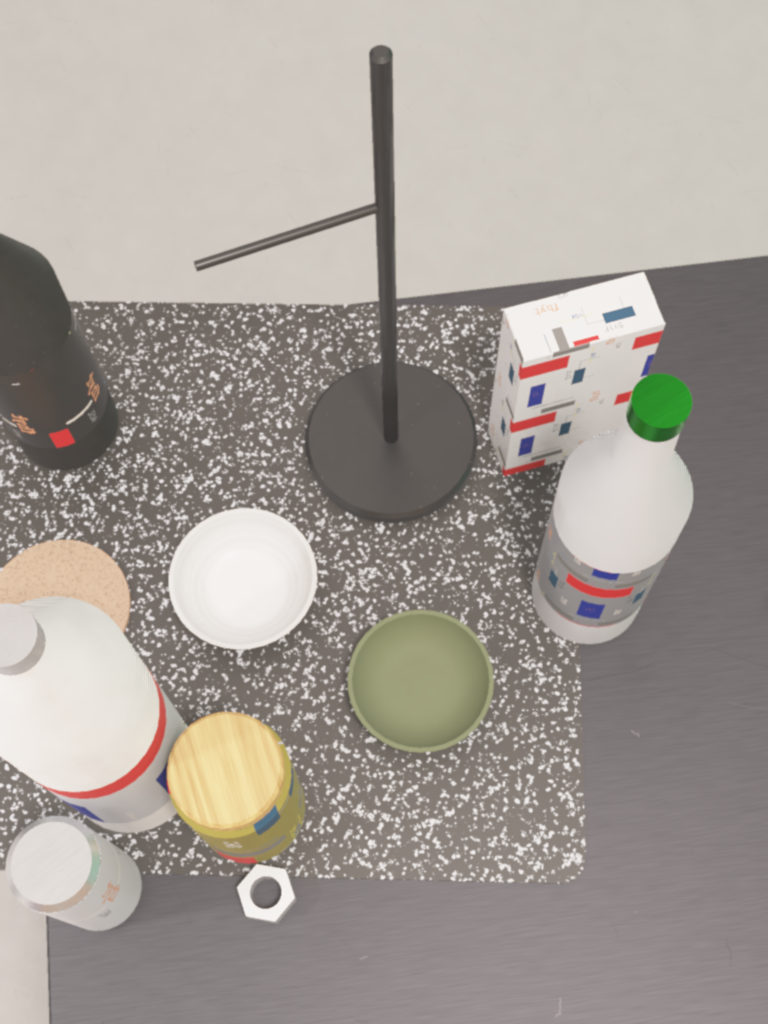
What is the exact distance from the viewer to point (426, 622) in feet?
3.01

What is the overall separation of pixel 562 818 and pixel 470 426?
11.19 inches

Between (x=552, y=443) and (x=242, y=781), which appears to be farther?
(x=552, y=443)

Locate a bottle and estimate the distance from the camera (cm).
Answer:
(85, 713), 66.0 cm

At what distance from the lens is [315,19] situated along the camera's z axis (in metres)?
2.17

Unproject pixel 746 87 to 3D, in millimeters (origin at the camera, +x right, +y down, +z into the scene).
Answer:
(568, -665, 2105)

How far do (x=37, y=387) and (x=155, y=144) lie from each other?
1.32 metres

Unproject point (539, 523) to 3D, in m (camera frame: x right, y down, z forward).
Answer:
(0.111, 0.008, 0.961)

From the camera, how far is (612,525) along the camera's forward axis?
74.3 centimetres

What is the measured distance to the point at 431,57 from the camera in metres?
2.14

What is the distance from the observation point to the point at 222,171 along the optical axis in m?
2.06

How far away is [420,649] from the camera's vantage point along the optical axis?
0.92 metres

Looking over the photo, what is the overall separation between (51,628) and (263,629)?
0.29m

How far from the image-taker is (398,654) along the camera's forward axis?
0.92 meters

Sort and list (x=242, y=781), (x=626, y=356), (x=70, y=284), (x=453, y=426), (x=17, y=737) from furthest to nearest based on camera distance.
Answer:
1. (x=70, y=284)
2. (x=453, y=426)
3. (x=626, y=356)
4. (x=242, y=781)
5. (x=17, y=737)

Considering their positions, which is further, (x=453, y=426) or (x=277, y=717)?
(x=453, y=426)

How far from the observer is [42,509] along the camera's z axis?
97.1 cm

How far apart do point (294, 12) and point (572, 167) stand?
1.739 feet
